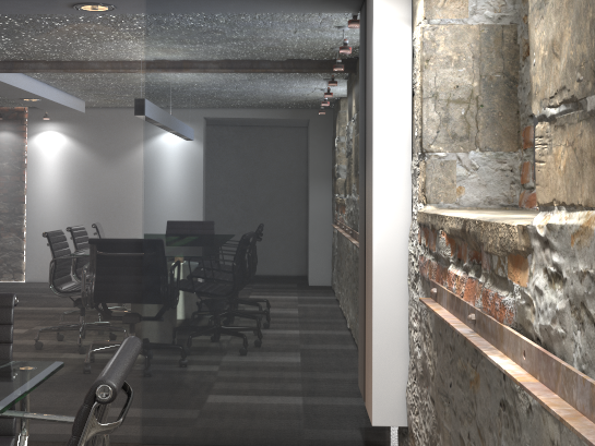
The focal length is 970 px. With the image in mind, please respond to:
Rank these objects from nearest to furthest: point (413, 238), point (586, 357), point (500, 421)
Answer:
point (586, 357) → point (500, 421) → point (413, 238)

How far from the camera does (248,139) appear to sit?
4314mm

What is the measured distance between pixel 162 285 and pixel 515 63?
5.95 ft

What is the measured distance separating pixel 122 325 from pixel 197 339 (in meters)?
0.34

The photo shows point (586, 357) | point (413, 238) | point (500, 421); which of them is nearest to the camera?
point (586, 357)

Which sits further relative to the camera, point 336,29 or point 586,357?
point 336,29

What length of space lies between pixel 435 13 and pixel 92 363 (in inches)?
85.0

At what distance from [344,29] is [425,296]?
4.65 feet

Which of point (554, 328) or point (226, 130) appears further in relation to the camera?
point (226, 130)

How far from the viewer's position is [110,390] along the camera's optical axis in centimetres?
152

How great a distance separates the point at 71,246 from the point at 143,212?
14.6 inches

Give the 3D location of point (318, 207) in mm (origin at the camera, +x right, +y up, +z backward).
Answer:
(91, 70, -4326)

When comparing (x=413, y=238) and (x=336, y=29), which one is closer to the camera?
(x=413, y=238)

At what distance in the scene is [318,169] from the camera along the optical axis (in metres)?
4.32

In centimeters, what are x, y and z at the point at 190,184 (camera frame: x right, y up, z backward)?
(-48, 17, -432)

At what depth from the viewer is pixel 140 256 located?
171 inches

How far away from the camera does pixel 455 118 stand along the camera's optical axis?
3.61 metres

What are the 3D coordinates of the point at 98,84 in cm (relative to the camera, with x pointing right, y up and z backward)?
(-90, 63, -433)

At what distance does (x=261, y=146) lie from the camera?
4.32 meters

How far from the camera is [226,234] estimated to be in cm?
433

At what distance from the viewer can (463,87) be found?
3.60 metres

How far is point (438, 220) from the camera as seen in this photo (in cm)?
307

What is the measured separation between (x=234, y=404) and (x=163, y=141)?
47.7 inches
